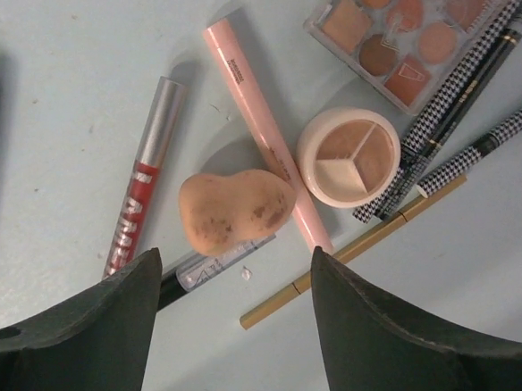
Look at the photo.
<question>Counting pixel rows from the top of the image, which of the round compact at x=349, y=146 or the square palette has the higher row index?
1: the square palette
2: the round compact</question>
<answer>2</answer>
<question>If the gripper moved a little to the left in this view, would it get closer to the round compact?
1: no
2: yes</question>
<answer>1</answer>
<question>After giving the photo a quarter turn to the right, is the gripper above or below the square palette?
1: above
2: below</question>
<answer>1</answer>
